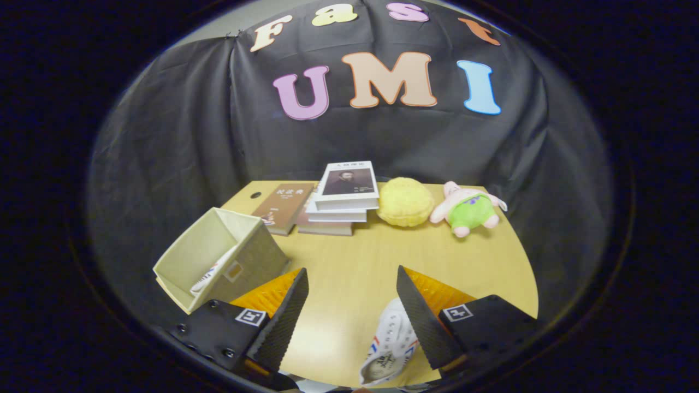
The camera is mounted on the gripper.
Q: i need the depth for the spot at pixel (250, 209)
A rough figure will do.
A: 66 centimeters
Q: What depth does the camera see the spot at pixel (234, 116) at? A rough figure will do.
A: 74 centimeters
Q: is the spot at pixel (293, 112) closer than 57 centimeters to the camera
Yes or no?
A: No
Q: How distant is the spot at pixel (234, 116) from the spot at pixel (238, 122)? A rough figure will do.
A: 6 centimeters
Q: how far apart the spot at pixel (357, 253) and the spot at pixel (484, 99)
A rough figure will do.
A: 82 centimeters
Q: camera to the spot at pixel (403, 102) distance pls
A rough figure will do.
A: 59 centimeters
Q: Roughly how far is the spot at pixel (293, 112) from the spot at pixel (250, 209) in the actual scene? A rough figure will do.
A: 55 centimeters
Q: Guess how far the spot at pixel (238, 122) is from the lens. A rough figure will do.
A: 76 centimeters
